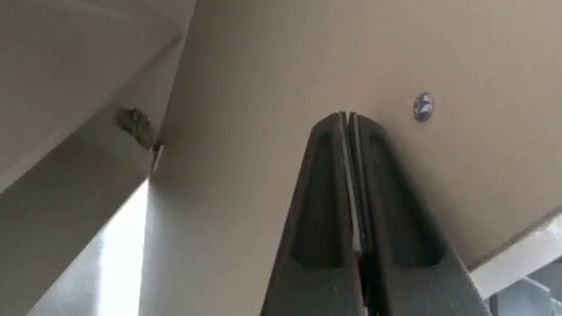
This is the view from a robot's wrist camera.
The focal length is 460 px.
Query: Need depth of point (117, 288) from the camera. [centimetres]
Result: 71.0 centimetres
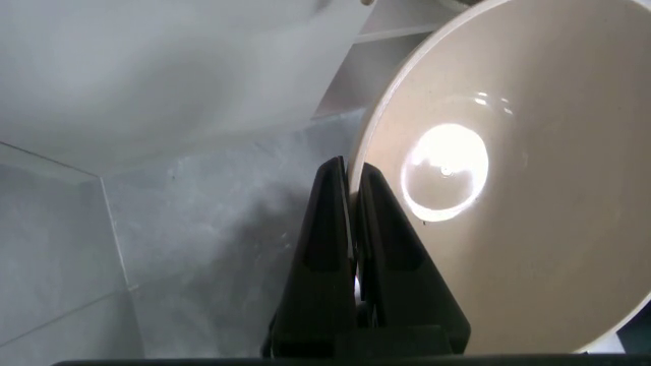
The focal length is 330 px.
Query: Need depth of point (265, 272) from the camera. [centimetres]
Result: 75.1 centimetres
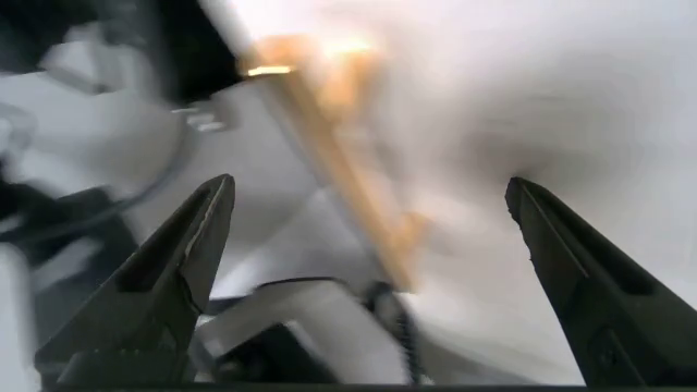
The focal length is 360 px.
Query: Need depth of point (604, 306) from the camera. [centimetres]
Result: 8.1 centimetres
